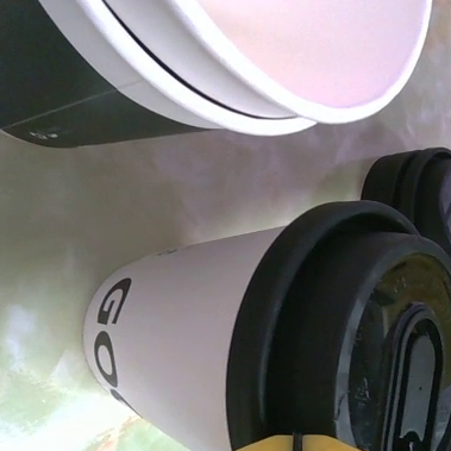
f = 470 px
Operator: Were the spare lids @ column 436, row 202 swapped with the takeout coffee @ column 175, row 345, would the spare lids @ column 436, row 202 move toward the left side of the frame?
a. no b. yes
Robot: b.
Operator: Scanning the picture left to right like English text, which would you reach first, the lidless cup @ column 44, row 83 or the spare lids @ column 436, row 202?
a. the spare lids b. the lidless cup
Robot: b.
Operator: Of the lidless cup @ column 44, row 83 or the takeout coffee @ column 175, row 345, which one would someone be wrong to call the one on the right in this photo?
a. the lidless cup b. the takeout coffee
Robot: a.
Operator: Suppose the takeout coffee @ column 175, row 345 and the spare lids @ column 436, row 202 were shifted, keeping their distances from the camera, so it looked straight through both. Which would be in front, the takeout coffee @ column 175, row 345 or the spare lids @ column 436, row 202?
a. the spare lids b. the takeout coffee
Robot: b.
Operator: Pulled directly away from the camera, would the lidless cup @ column 44, row 83 lead the way ahead of the spare lids @ column 436, row 202?
a. yes b. no
Robot: b.
